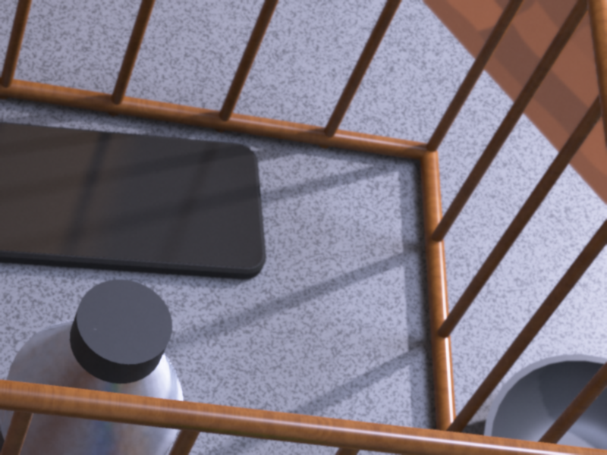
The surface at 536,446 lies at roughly 0.548 m from the camera.
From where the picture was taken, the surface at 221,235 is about 0.781 m away.
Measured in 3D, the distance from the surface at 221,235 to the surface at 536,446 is 0.263 m.
